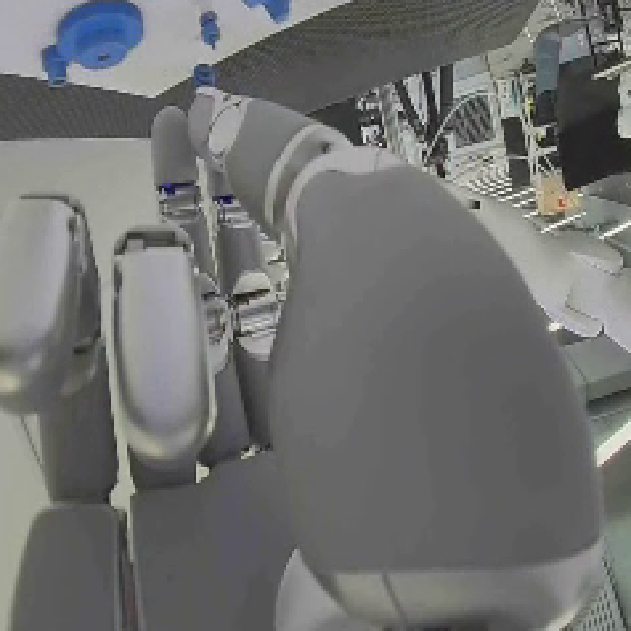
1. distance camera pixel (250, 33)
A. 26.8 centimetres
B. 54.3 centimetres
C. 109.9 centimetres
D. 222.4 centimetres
A.
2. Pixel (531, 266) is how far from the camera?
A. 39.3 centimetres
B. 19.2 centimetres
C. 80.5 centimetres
A.
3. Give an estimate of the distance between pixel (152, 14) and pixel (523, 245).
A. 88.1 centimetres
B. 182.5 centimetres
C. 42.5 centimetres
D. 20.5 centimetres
C.
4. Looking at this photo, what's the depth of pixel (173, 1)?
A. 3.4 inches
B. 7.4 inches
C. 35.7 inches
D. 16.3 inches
B.
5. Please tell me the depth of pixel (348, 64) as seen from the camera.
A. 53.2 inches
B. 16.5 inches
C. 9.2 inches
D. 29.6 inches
B.
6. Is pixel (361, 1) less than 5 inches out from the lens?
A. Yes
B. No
B.
